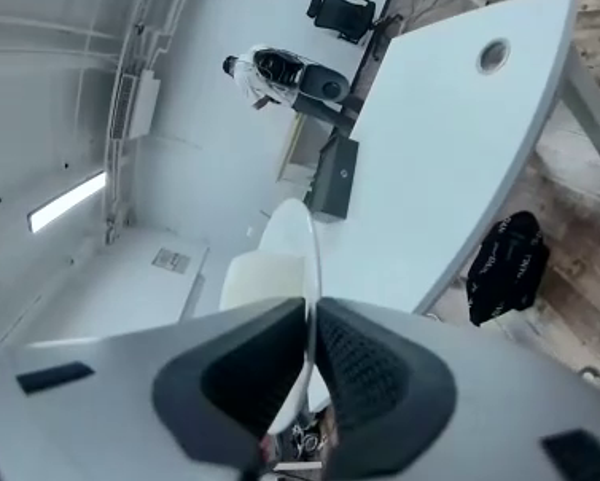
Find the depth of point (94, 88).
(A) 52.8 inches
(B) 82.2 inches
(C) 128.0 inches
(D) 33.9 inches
(B) 82.2 inches
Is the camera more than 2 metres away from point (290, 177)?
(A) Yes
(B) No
(A) Yes
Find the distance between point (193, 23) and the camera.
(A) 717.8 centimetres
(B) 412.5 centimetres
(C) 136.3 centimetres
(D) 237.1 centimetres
(D) 237.1 centimetres
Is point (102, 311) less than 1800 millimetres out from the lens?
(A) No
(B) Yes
(A) No
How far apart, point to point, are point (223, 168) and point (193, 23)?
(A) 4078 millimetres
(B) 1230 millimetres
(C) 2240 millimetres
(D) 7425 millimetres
(C) 2240 millimetres
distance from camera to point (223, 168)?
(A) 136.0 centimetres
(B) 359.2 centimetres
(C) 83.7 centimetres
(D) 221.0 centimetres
(B) 359.2 centimetres
